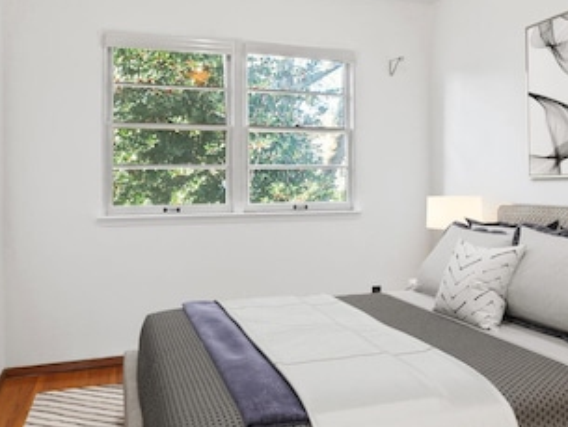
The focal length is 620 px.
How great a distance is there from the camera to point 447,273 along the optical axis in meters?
2.92

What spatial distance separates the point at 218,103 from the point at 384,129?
4.35 feet

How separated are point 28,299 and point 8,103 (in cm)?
127

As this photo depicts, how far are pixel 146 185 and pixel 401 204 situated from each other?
1967mm

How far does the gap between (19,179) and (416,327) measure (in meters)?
2.85

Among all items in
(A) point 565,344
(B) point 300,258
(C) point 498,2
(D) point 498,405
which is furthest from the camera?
(B) point 300,258

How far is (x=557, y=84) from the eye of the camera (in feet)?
11.4

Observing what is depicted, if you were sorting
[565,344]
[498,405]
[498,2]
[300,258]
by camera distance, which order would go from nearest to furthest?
1. [498,405]
2. [565,344]
3. [498,2]
4. [300,258]

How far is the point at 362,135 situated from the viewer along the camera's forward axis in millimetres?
4877

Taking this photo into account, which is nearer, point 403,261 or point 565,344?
point 565,344

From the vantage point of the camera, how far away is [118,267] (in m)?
4.44

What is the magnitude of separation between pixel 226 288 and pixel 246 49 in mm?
1743

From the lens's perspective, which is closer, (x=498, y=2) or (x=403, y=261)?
(x=498, y=2)

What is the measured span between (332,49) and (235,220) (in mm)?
1511

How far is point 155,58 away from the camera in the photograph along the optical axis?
4499 millimetres

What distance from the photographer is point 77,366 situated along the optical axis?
174 inches

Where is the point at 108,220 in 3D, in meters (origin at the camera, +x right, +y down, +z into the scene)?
(-1.16, 0.04, 4.41)

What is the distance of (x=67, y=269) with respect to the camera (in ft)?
14.3

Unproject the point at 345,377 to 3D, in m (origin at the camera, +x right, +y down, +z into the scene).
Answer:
(0.20, 0.51, 1.98)

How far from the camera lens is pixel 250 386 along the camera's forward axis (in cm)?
194

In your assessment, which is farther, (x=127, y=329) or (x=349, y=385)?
(x=127, y=329)

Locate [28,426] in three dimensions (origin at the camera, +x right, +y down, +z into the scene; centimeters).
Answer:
(-127, 106, 344)

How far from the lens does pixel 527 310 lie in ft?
8.43
